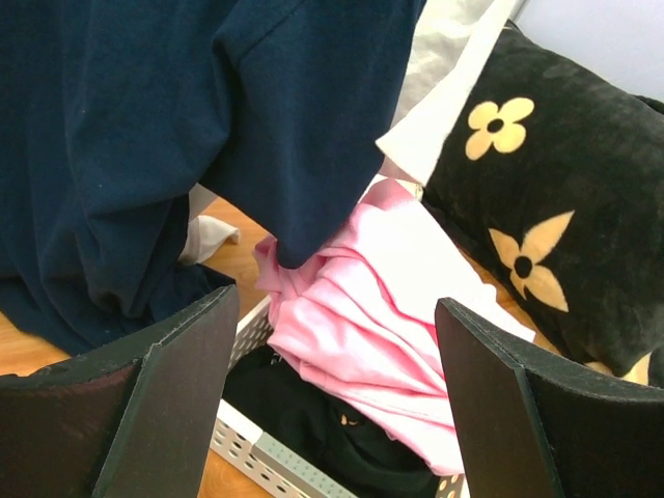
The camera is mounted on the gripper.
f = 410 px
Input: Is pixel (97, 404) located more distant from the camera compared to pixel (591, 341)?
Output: No
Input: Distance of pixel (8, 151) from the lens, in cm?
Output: Its depth is about 25.0 cm.
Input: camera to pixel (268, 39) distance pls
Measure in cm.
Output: 18.6 cm or so.
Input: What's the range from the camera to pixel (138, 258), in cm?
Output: 27.0 cm or so.
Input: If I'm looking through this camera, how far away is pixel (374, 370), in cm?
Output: 25.6 cm or so.
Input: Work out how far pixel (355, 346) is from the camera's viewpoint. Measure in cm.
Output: Its depth is about 25.3 cm.
